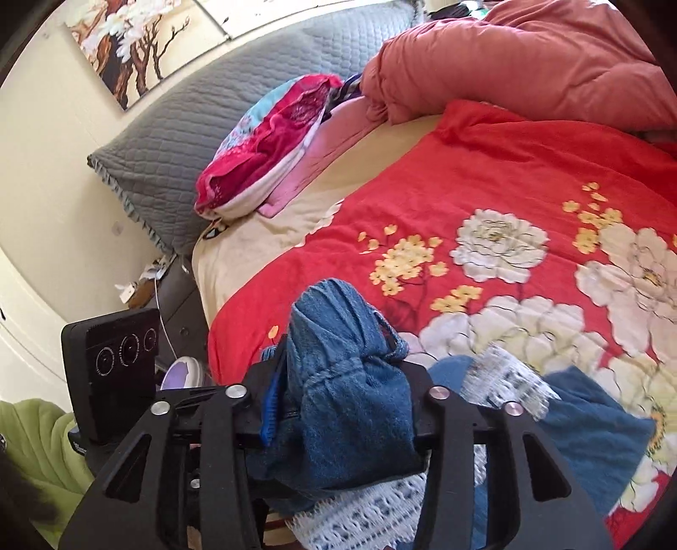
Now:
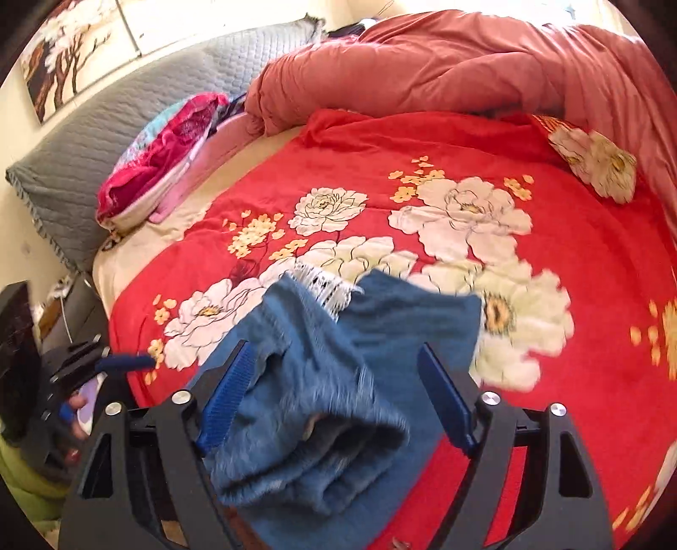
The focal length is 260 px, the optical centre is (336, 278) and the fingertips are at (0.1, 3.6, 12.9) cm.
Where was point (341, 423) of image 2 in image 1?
out of view
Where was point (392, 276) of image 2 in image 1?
[585, 375]
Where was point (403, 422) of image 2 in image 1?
out of view
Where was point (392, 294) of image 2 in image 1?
[587, 409]
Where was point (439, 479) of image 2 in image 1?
out of view
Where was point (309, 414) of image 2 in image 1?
out of view
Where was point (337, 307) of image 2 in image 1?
[531, 416]
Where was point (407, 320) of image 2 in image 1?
[595, 443]
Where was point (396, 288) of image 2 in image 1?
[591, 399]
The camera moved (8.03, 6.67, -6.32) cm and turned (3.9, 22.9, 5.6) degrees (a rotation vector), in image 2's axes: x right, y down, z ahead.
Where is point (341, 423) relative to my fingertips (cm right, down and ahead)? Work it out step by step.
Same point in image 1: out of view, so can't triangulate
Depth ≈ 12.2 cm
Right of the camera ≈ 0.3 cm
Down from the camera ≈ 7.6 cm
Offset = (right, down, depth) - fingertips = (0.3, 7.6, 12.2) - (0.1, 3.6, 12.9) = (0.2, 4.0, -0.7) cm
Would closing now pinch that exact spot? no
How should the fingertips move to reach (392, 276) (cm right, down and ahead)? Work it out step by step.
Same point in image 1: (585, 375)
Lens distortion: too large to triangulate
Depth ≈ 22.2 cm
Right of the camera = (x - centre x) · depth / focal length = (392 - 336) · 22.2 / 260 = 4.8 cm
Down from the camera = (y - centre y) · depth / focal length = (276 - 278) · 22.2 / 260 = -0.2 cm
Offset = (right, down, depth) - fingertips = (4.8, -0.2, 22.2) - (0.1, 3.6, 12.9) = (4.7, -3.8, 9.3) cm
Would closing now pinch that exact spot? no
